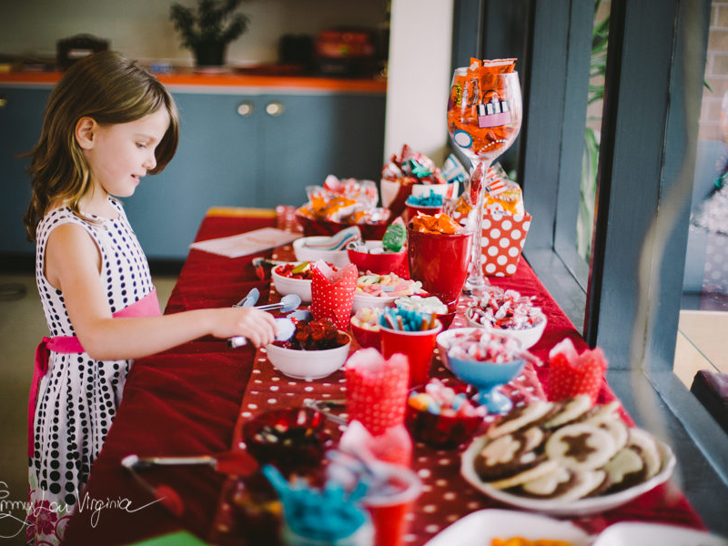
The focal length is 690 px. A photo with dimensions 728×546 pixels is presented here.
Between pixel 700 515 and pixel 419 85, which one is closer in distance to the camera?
pixel 700 515

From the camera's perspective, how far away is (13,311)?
328cm

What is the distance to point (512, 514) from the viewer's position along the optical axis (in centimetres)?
66

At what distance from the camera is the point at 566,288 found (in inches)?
65.0

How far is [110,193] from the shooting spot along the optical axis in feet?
4.31

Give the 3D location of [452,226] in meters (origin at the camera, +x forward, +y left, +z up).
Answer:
(1.28, -0.16, 0.09)

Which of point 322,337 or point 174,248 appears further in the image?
point 174,248

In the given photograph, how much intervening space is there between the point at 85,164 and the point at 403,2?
2019mm

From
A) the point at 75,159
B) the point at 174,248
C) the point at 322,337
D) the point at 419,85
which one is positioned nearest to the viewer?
the point at 322,337

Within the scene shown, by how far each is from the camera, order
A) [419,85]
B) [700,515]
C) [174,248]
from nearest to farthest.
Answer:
[700,515]
[419,85]
[174,248]

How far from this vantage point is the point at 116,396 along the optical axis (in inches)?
51.0

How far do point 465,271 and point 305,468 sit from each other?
0.72 metres

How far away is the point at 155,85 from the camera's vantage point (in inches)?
49.7

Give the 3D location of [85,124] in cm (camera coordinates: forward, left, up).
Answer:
(121, 49, 26)

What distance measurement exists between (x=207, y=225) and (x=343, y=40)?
2107 mm

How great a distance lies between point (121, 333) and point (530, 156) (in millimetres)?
1417

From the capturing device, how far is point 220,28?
4006mm

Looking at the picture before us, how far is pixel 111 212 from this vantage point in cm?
133

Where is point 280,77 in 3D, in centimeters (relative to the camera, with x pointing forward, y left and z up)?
(370, 45, 104)

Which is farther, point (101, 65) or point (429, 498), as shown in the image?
point (101, 65)

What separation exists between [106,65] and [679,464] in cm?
110

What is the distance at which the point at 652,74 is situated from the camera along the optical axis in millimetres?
1086

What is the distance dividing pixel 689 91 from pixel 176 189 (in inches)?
120
